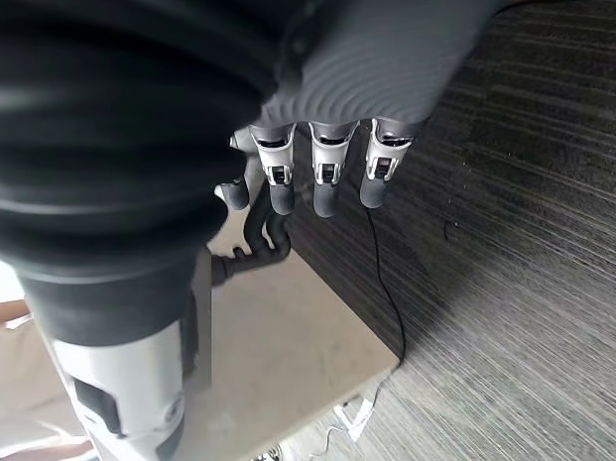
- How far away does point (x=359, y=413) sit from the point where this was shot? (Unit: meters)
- 1.086 meters.
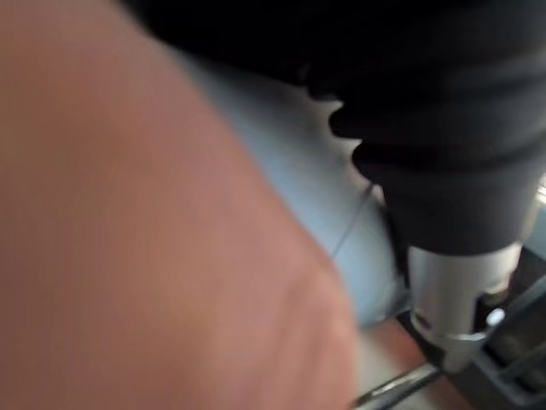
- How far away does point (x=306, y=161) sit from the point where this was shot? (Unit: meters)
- 0.150 meters.
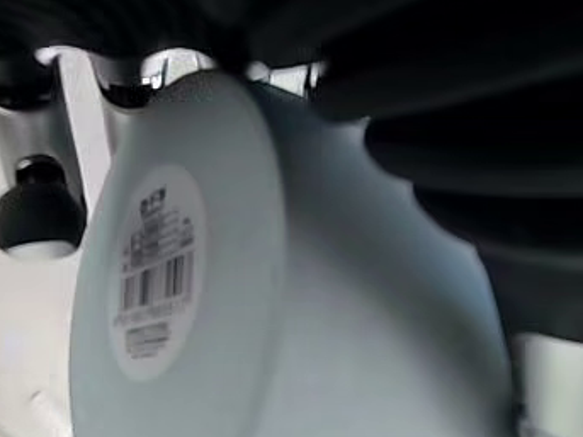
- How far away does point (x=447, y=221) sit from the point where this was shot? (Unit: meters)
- 0.072 meters.
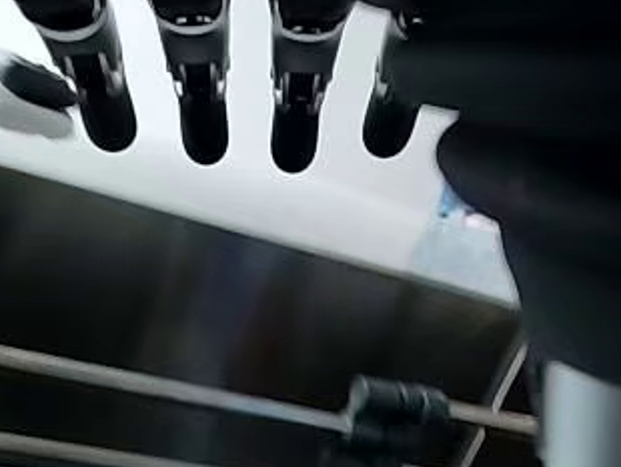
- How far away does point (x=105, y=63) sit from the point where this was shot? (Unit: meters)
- 0.153 meters.
